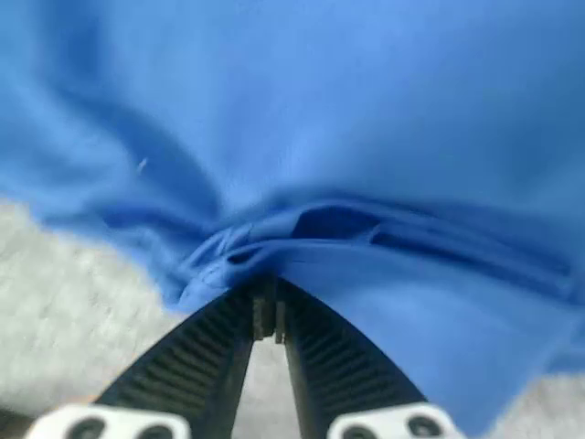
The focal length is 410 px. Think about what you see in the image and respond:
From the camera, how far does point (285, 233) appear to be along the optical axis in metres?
0.126

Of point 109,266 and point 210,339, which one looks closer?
point 210,339

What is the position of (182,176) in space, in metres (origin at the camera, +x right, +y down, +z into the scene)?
(-0.032, -0.012, 0.124)

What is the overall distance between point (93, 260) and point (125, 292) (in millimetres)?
19

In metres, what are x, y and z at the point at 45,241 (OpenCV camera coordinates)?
(-0.094, 0.010, 0.160)

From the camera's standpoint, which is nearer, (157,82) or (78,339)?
(157,82)

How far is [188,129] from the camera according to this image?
0.383ft

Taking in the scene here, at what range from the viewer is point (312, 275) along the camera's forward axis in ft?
0.445

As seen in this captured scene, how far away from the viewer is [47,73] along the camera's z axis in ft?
0.355

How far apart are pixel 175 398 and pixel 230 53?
0.262 ft

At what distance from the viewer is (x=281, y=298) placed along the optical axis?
12.2cm

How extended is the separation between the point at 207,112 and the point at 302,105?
2.6 centimetres

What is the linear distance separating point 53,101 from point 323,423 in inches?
4.12

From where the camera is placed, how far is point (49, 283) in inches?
6.90

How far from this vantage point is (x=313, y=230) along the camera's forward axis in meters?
0.127

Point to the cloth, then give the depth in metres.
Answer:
[366, 119], 0.108 metres

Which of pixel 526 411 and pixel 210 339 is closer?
pixel 210 339

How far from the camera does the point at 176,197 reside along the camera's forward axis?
0.128m
